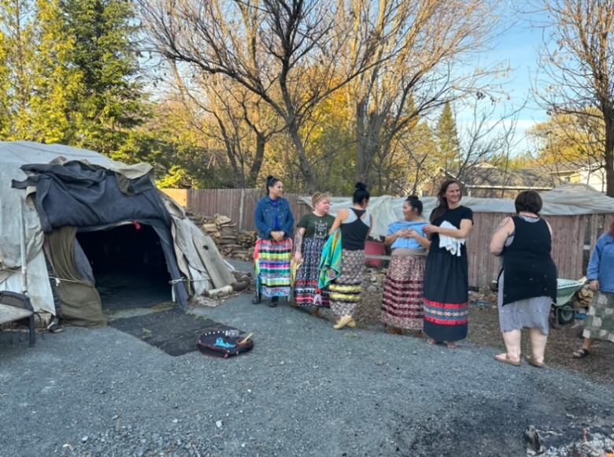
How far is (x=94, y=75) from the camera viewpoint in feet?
57.8

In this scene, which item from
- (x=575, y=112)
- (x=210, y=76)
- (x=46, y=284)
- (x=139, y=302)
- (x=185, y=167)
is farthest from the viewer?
(x=185, y=167)

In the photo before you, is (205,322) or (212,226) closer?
(205,322)

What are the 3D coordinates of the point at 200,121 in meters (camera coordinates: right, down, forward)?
(-4.31, -4.31, 17.14)

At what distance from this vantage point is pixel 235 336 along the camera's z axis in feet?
14.8

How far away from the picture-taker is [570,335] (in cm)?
567

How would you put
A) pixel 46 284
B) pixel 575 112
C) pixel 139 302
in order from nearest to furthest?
1. pixel 46 284
2. pixel 139 302
3. pixel 575 112

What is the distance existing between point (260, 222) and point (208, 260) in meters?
1.38

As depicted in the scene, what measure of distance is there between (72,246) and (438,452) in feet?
15.8

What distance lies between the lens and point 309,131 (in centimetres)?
1381

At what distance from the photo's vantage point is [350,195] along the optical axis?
1561 cm

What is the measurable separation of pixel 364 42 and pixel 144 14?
5.01 meters

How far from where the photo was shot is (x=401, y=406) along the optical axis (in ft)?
10.5

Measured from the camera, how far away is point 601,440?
268 cm

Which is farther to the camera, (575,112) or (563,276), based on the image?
(575,112)

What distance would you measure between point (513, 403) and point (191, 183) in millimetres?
18091

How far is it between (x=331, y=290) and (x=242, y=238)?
6.79 meters

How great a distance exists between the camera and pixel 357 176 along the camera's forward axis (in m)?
11.6

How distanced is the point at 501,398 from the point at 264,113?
1381 centimetres

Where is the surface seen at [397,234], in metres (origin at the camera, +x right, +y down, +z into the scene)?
(0.98, 0.06, 4.57)

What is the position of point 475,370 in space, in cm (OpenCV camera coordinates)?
(154, 130, 389)

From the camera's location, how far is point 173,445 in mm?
2703

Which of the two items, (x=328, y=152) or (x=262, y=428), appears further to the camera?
(x=328, y=152)
